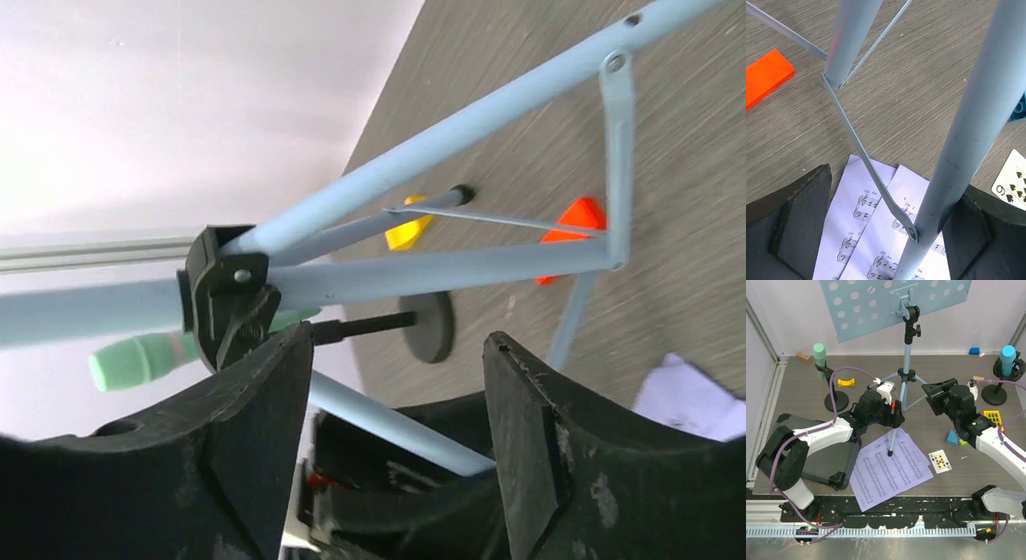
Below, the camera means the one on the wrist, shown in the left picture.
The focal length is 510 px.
Query: Tell me the distance from the camera to pixel 42,146.
Result: 24.7 in
Query: camera-to-pixel 71,428 minus camera-to-pixel 102,70?
Result: 7.4 in
Query: Which is the far one, pixel 36,339 or pixel 653,170?
Result: pixel 653,170
Query: Of pixel 280,352 and the tripod hub located at 218,292, which has the smaller depth?
Result: pixel 280,352
Query: distance camera pixel 526,463
Result: 3.8 in
